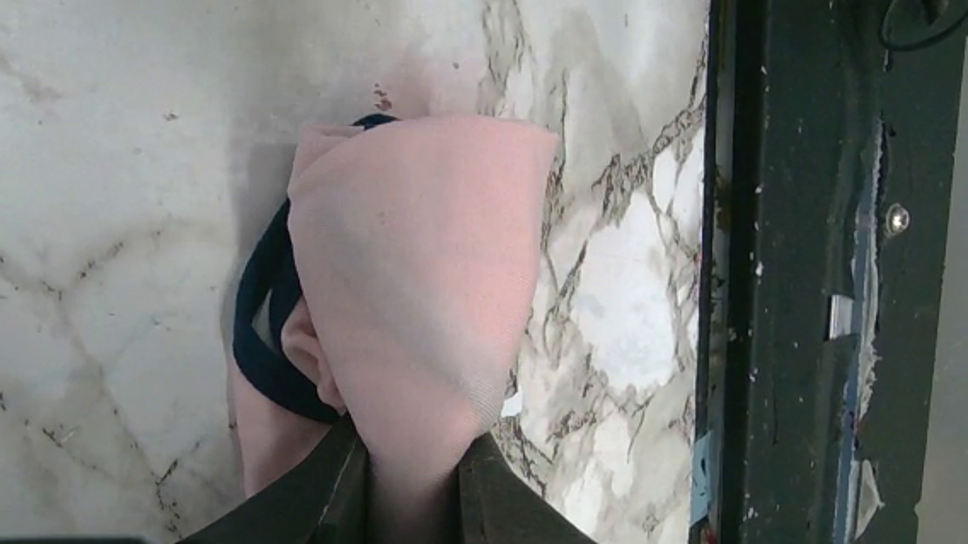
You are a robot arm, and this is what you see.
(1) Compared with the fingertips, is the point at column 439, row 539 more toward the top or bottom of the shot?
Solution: bottom
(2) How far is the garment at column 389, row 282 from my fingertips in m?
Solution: 0.05m
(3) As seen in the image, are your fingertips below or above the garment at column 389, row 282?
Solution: below
